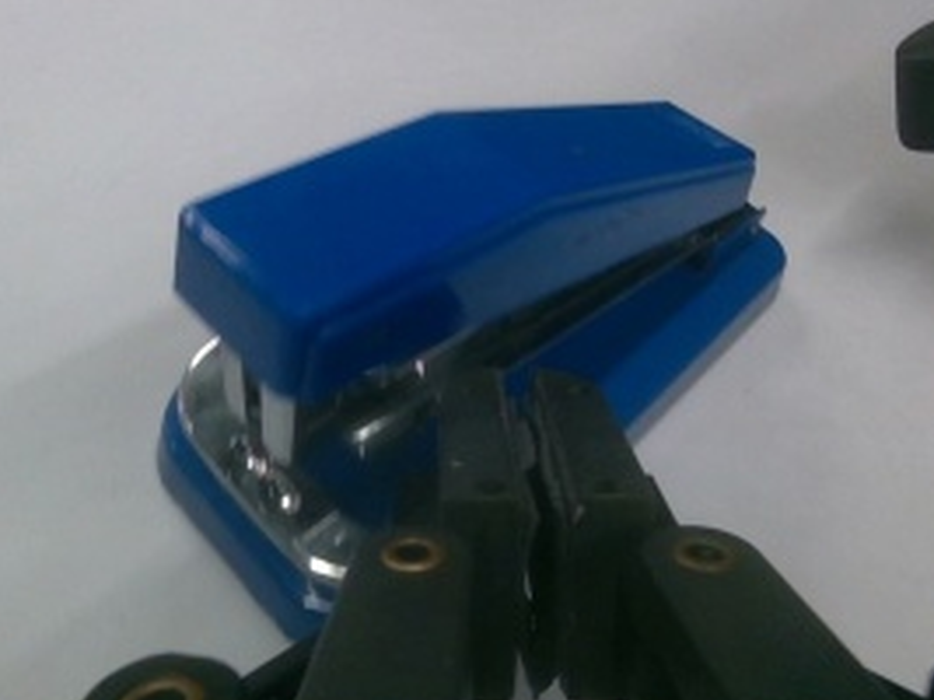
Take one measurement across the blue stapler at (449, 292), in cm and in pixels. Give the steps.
Real span ≈ 11.5 cm
Edge pixels: (163, 472), (709, 130)
Span in pixels = √((709 - 163)² + (472 - 130)²) = 644 px
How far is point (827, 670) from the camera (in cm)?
5.5
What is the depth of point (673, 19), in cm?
25.3
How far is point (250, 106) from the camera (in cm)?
19.2
